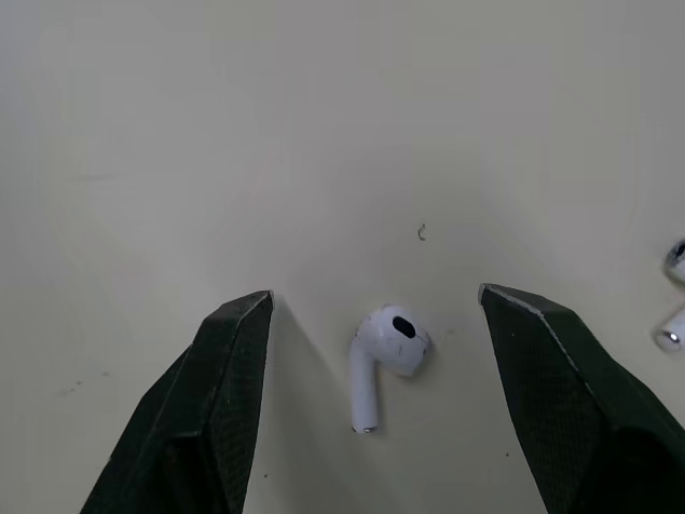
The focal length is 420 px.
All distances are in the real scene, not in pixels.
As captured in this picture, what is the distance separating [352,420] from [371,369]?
13 mm

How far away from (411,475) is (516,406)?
33 millimetres

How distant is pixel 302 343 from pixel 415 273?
0.035m

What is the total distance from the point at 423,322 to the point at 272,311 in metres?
0.039

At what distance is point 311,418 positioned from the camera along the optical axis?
10.3cm

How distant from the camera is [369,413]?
0.334 feet

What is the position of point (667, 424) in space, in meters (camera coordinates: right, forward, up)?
(0.045, 0.057, -0.023)

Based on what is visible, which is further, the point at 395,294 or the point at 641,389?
the point at 395,294

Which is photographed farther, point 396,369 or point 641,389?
point 396,369

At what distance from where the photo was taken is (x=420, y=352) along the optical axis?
105mm

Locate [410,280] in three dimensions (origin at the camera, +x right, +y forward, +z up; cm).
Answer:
(1.8, 11.0, -0.6)

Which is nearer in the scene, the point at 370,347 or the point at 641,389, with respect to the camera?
the point at 641,389

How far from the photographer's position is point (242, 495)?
0.235ft

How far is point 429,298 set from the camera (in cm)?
10.9

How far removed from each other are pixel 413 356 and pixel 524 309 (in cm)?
3.3

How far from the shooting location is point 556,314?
0.075 m

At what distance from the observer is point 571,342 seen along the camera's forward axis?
0.068 m

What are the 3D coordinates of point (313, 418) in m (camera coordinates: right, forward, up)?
(-0.007, 0.103, -0.040)

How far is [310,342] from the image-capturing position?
10.7cm

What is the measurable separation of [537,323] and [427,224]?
0.046m

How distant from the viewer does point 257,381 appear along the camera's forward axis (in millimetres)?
94
